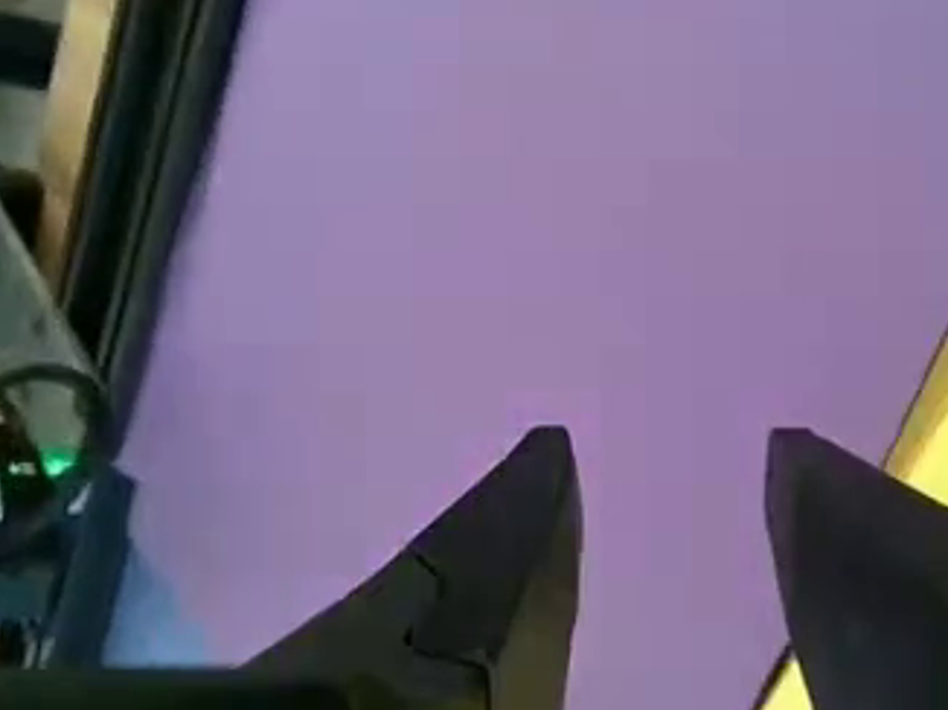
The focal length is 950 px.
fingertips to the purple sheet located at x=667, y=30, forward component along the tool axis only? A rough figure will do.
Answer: 9 centimeters
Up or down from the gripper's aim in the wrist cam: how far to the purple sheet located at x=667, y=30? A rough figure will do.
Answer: up 4 centimeters
